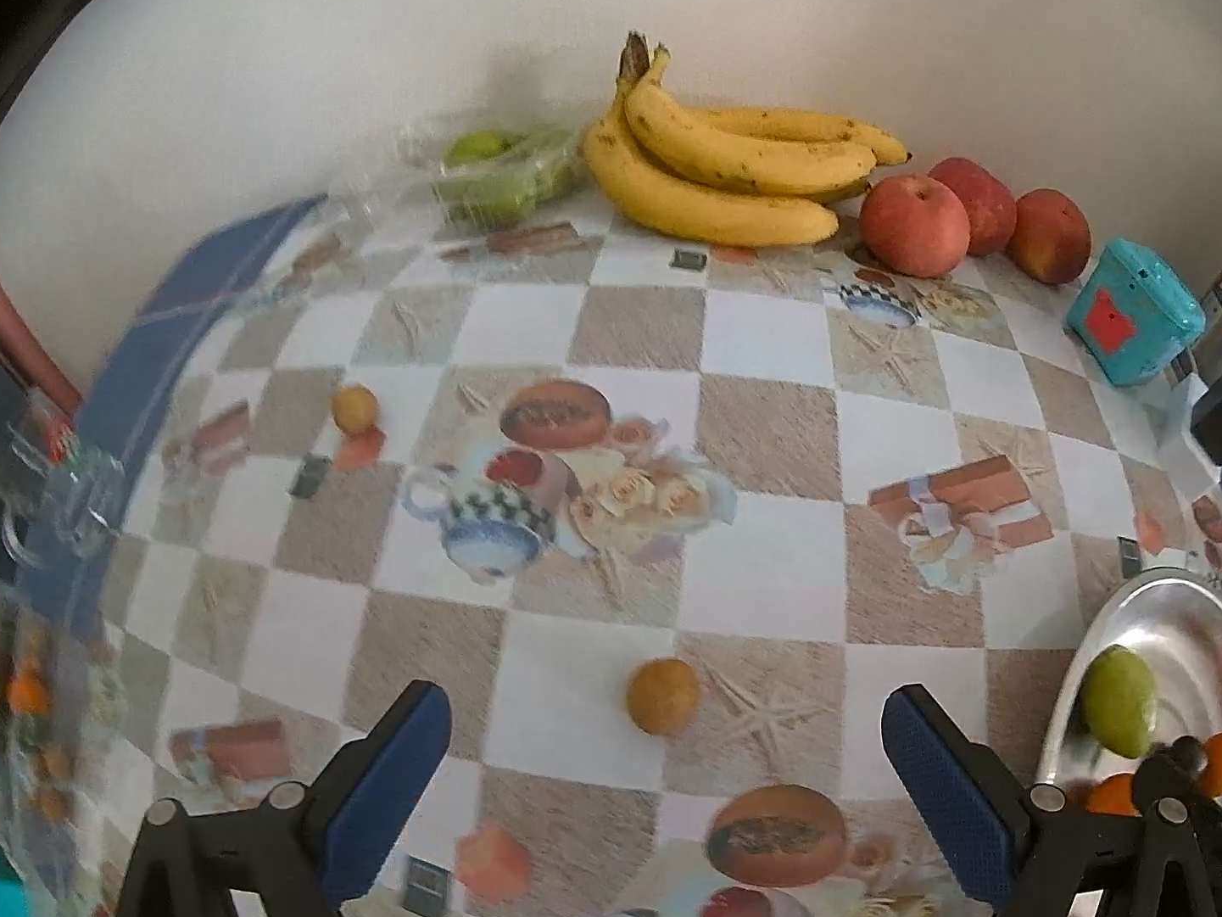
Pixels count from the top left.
Teleop here, how wide is the small brown fruit so I can set the jaws?
(A) 24 mm
(B) 46 mm
-> (A) 24 mm
Between the table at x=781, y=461 and the small brown fruit, what's closest to the camera?
(A) the table
(B) the small brown fruit
-> (B) the small brown fruit
In three-dimensional space, how far apart are the table and the small brown fruit at x=662, y=696?
(A) 114 mm
(B) 236 mm
-> (A) 114 mm
